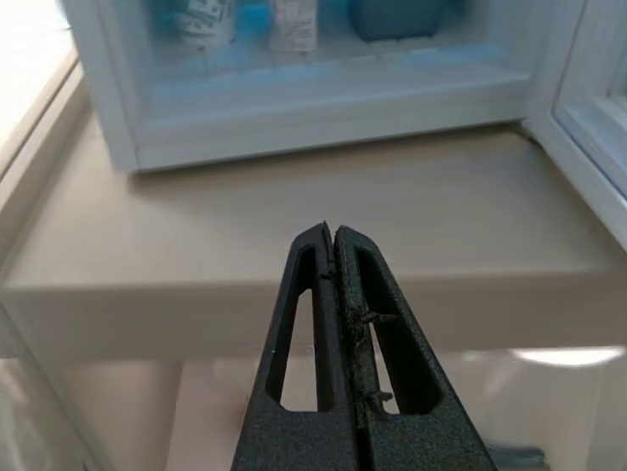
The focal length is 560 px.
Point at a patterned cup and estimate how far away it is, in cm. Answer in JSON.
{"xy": [200, 3], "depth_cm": 49.4}
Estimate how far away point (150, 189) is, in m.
0.454
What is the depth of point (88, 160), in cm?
49.2
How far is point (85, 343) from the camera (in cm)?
43.3
